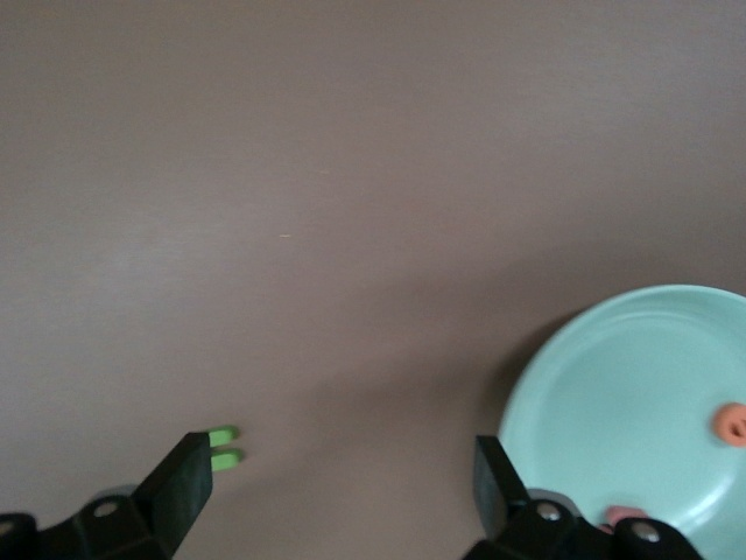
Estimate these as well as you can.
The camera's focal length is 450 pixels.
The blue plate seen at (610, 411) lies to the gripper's right.
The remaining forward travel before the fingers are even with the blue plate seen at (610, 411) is 103 millimeters.
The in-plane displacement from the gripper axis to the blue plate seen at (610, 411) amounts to 154 millimeters to the right and 31 millimeters down.
